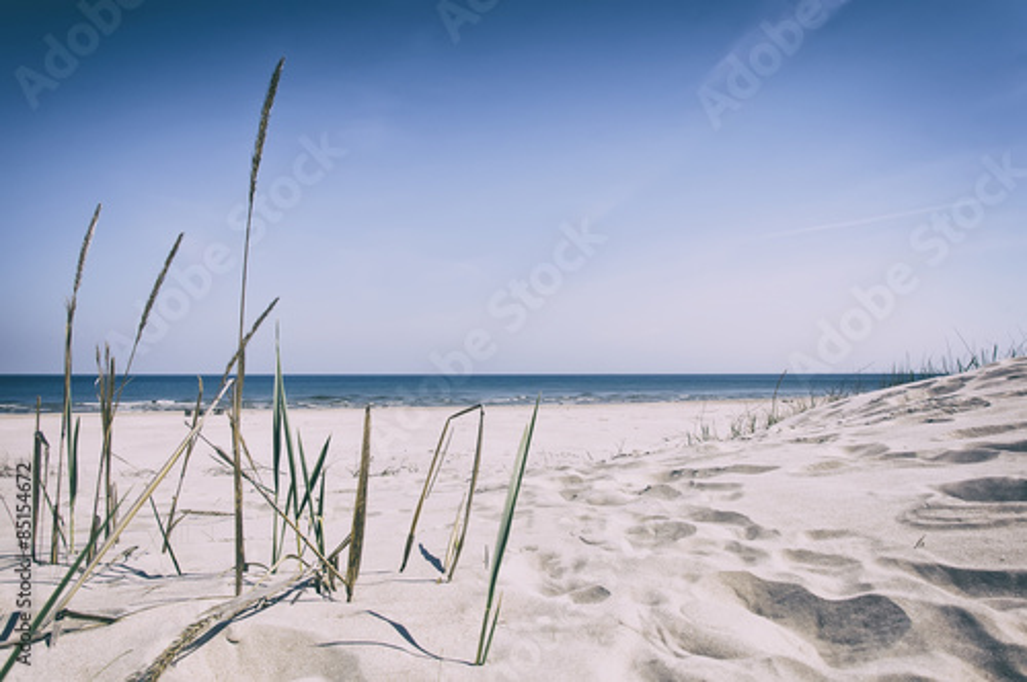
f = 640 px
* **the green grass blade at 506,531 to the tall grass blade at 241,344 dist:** 47.9 centimetres.
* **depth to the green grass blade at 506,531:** 88.2 centimetres.
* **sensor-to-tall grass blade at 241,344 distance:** 95.8 centimetres.
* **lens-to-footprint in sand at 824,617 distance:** 109.6 centimetres.
